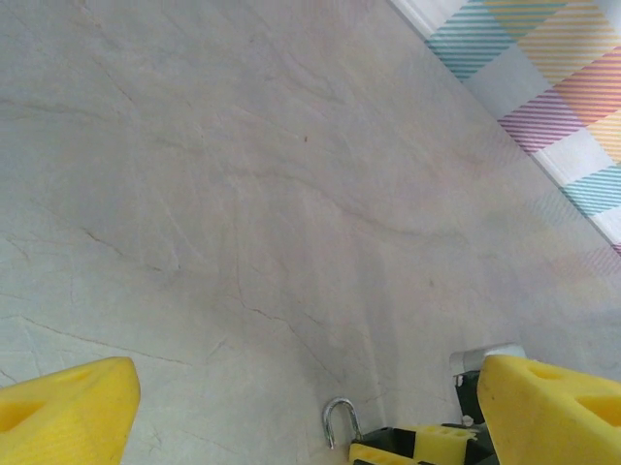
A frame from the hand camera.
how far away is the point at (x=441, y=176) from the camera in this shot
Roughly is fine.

Looks like 44 cm.

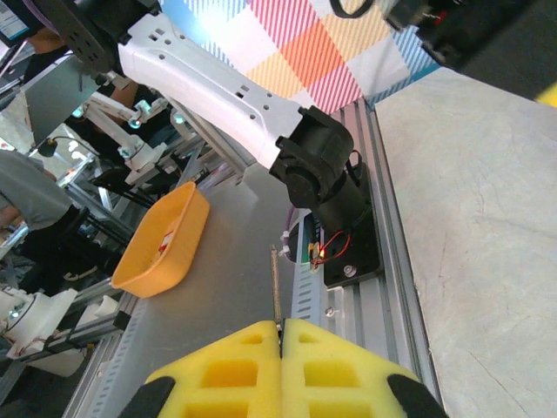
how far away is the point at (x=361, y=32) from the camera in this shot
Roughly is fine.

Looks like 58 cm.

